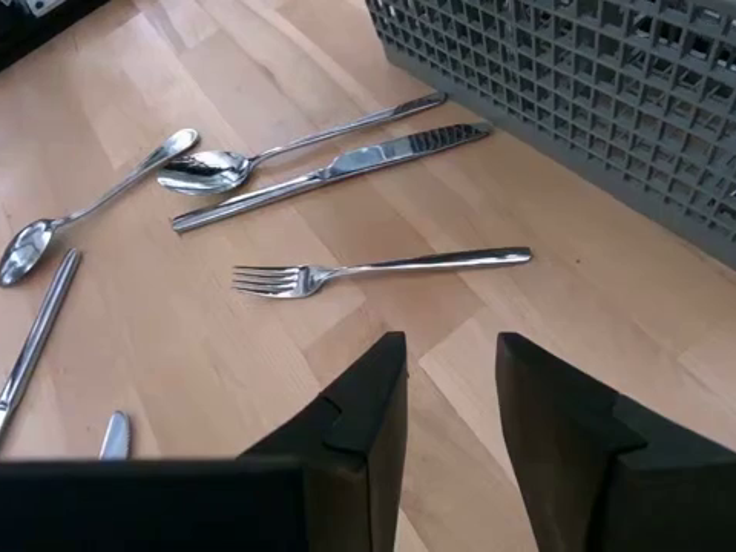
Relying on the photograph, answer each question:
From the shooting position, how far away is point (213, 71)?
1.413ft

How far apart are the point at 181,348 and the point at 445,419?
0.541 ft

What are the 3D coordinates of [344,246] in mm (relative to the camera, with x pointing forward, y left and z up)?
(305, 14, 18)

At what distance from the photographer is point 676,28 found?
0.567 ft

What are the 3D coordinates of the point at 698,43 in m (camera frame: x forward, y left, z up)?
(0.170, -0.120, 0.084)

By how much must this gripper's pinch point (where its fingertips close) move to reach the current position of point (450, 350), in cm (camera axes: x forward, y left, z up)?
(14.6, -2.4, -2.0)

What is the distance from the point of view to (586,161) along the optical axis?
0.866 ft

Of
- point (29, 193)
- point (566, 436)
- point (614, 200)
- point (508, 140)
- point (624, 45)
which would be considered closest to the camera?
point (566, 436)

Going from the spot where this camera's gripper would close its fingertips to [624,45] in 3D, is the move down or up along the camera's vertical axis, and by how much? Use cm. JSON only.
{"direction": "up", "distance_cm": 10.8}

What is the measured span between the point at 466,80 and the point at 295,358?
0.194 meters

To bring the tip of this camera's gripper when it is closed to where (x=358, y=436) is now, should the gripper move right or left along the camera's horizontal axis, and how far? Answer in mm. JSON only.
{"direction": "left", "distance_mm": 20}

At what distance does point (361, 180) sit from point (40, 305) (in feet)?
0.785

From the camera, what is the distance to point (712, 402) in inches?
8.12

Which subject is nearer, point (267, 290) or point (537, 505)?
point (537, 505)

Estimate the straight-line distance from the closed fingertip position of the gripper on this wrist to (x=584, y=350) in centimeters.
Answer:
15.3

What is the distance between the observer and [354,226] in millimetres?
310

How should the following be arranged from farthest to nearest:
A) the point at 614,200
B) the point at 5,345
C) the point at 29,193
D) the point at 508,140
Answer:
the point at 29,193 > the point at 5,345 > the point at 508,140 > the point at 614,200

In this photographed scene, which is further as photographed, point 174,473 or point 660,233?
point 660,233

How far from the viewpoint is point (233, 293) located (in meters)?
0.315

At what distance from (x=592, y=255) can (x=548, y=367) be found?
193 mm

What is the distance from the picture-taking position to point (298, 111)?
0.376 meters

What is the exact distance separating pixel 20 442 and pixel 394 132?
0.299 m

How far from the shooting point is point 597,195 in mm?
269

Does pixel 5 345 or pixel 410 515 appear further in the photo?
pixel 5 345

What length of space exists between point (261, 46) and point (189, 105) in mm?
78

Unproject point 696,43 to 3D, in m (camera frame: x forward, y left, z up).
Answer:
(0.171, -0.119, 0.084)

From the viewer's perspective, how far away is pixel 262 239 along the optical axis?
1.075 ft
